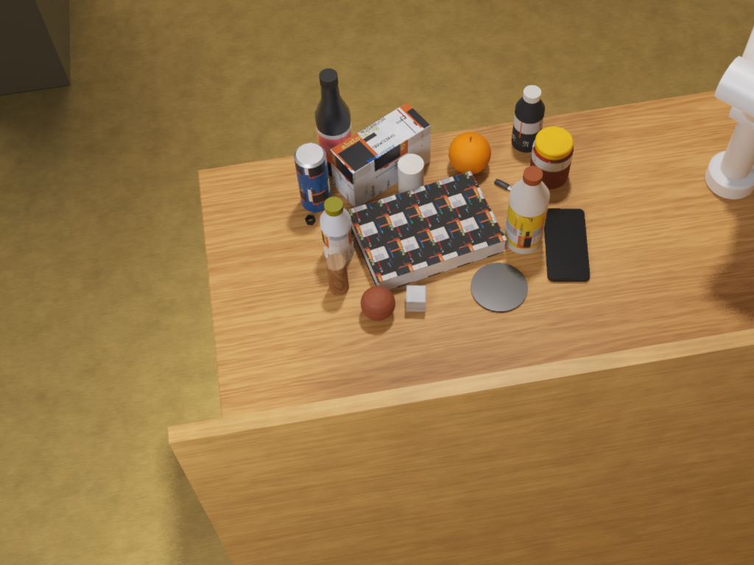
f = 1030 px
For the phone, the width is 0.07 m.
The breadth of the coaster located at (498, 287) is about 0.09 m.
Along the camera's viewing axis, the can located at (312, 176) is 1.70 m out.
